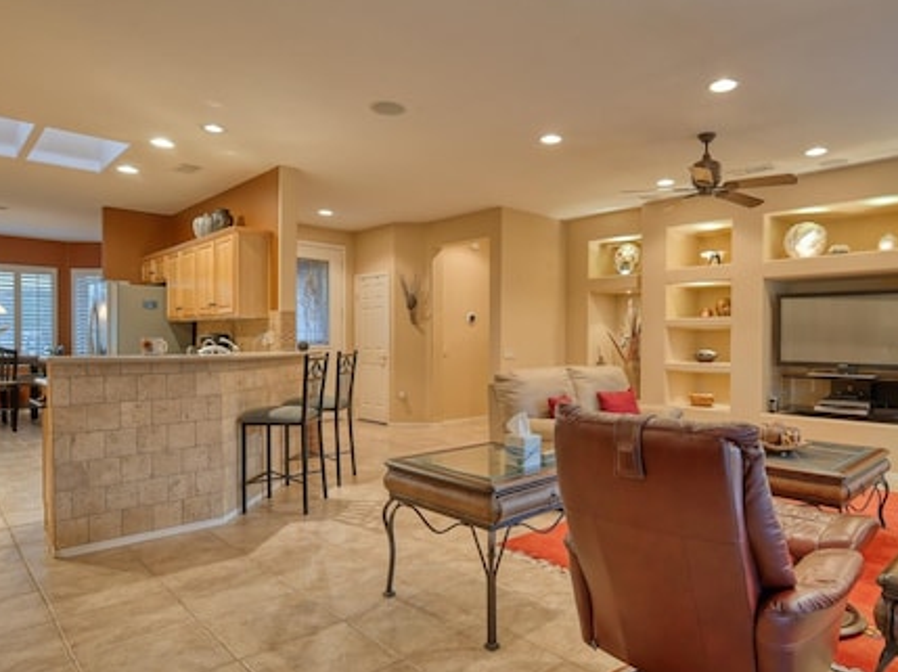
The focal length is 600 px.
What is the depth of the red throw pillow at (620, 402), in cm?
473.4
